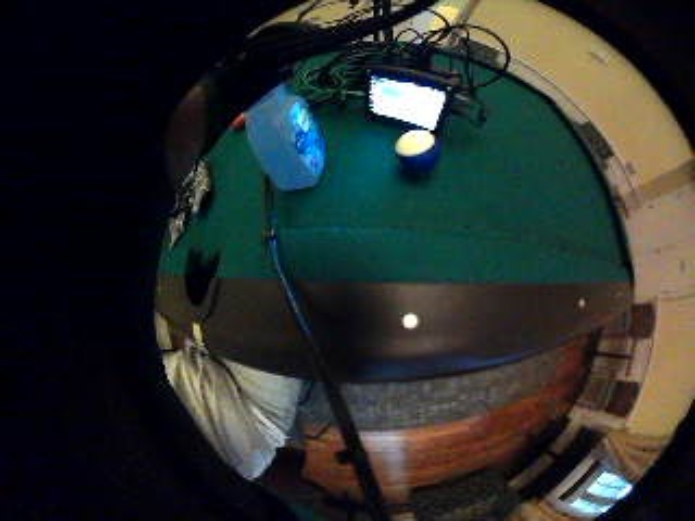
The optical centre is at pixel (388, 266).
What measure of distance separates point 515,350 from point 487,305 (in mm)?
70

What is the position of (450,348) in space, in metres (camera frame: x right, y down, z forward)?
(0.058, 0.077, 0.138)

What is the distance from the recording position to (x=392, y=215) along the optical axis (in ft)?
0.641

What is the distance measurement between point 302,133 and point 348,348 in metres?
0.222

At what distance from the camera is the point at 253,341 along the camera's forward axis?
12.9cm

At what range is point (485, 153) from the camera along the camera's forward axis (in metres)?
0.214

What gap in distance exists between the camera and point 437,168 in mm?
208

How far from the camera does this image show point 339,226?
0.192 metres

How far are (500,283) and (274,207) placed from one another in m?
0.299

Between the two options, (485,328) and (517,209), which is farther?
(517,209)

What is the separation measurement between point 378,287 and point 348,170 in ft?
0.568

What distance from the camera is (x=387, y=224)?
193 millimetres

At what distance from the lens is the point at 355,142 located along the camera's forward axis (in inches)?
8.56

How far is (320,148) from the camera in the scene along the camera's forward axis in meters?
0.178

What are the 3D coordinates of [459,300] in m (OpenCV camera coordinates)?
(0.065, 0.032, 0.144)

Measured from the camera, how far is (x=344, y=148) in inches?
8.46

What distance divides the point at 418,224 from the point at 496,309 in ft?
0.422

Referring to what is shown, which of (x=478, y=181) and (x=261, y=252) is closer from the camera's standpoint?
(x=261, y=252)

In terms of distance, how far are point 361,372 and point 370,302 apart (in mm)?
67

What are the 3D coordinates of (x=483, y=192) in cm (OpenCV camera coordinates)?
(13.5, -10.6, 20.2)

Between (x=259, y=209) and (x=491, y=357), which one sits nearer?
(x=491, y=357)
